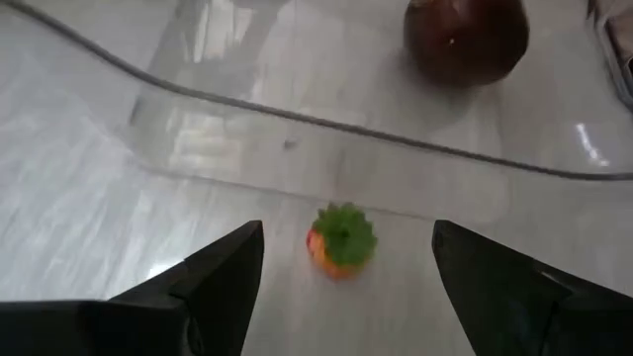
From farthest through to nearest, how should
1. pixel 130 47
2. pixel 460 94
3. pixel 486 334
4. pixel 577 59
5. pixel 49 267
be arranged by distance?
pixel 577 59 > pixel 460 94 > pixel 130 47 > pixel 49 267 > pixel 486 334

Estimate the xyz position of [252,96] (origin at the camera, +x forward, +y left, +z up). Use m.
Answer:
(0.200, 0.042, 0.053)

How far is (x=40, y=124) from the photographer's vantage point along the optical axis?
0.169 metres

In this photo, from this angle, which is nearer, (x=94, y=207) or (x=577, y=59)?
(x=94, y=207)

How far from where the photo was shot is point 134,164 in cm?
17.0

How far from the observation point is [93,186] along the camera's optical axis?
16.3cm

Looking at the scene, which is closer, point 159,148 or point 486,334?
point 486,334

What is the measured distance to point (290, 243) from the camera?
0.171 metres

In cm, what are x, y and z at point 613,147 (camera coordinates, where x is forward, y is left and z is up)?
(24.8, -23.0, 2.6)

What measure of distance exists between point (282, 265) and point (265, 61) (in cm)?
13.3

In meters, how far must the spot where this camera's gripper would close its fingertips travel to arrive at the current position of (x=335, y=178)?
0.083

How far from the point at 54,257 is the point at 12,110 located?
0.281 feet

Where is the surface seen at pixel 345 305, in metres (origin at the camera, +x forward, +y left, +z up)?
(0.165, -0.013, -0.064)

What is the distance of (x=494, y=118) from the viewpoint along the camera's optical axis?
0.235m

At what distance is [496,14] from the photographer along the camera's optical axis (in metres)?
0.174

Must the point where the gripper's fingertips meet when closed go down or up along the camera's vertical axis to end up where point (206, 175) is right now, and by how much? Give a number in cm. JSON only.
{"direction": "up", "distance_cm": 2.2}

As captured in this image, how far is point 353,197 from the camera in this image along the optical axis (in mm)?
188

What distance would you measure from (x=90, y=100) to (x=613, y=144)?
0.368 metres

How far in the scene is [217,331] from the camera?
7.0 centimetres

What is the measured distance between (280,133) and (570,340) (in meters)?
0.165

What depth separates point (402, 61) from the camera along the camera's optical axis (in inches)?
9.37

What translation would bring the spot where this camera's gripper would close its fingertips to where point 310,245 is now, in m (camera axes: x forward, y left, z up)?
(0.058, 0.015, -0.014)

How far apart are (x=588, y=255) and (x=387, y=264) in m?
0.140

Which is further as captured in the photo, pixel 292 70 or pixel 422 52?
pixel 292 70

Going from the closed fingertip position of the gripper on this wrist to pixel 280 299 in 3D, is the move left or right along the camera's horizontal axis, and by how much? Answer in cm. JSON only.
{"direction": "left", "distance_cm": 3.0}

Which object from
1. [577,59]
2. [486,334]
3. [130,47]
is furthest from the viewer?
[577,59]

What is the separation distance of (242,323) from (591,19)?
419 millimetres
